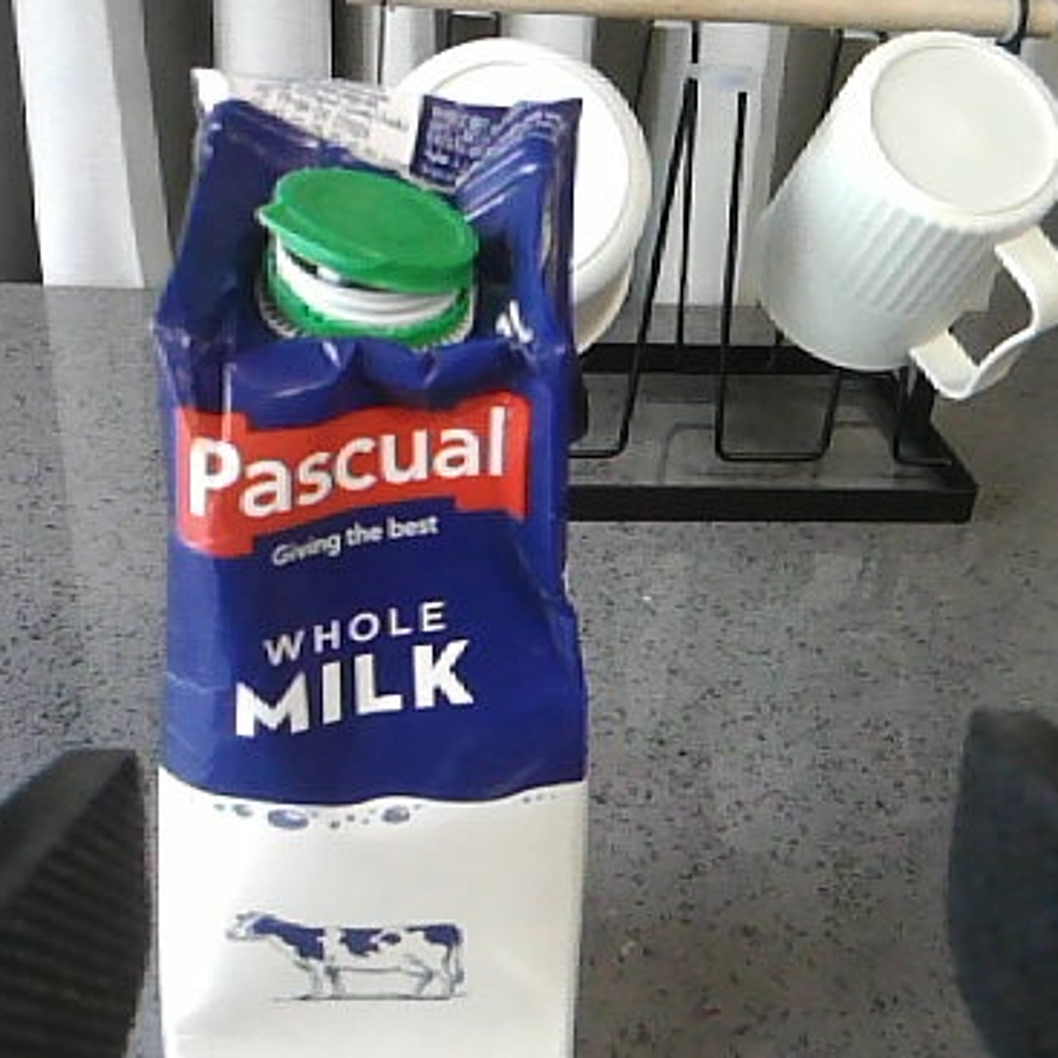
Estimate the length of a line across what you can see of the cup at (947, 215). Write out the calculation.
Physical size ~ 11.4 cm
Edge pixels: (852, 368), (1033, 77)
Apparent size = sqrt((1033 - 852)**2 + (368 - 77)**2) = 343 px
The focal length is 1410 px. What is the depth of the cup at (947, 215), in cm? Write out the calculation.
Distance = focal length * physical size / apparent size = 1410 * 11.4 / 343 = 46.9 cm
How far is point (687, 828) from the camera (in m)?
0.370
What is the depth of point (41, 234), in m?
0.653
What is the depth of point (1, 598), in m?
0.439
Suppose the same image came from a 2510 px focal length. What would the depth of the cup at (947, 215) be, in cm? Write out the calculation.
Distance = focal length * physical size / apparent size = 2510 * 11.4 / 343 = 83.4 cm
